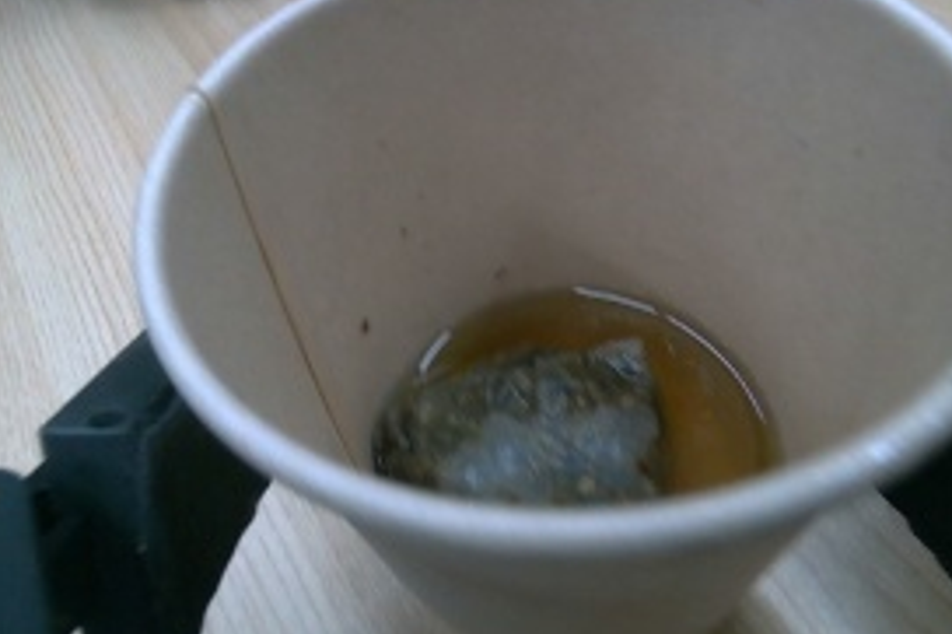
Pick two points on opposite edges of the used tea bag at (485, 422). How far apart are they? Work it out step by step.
True span ≈ 3.6 cm
Endpoints: (379, 422), (656, 422)
Apparent span = 656 - 379 = 277 px
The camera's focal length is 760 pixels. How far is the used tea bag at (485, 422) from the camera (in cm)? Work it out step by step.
Depth = focal length · true span / apparent span = 760 · 3.6 / 277 = 9.9 cm
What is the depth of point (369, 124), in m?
0.095
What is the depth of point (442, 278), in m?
0.101
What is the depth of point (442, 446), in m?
0.096
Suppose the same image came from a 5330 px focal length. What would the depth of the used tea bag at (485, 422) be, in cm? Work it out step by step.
Depth = focal length · true span / apparent span = 5330 · 3.6 / 277 = 69.3 cm
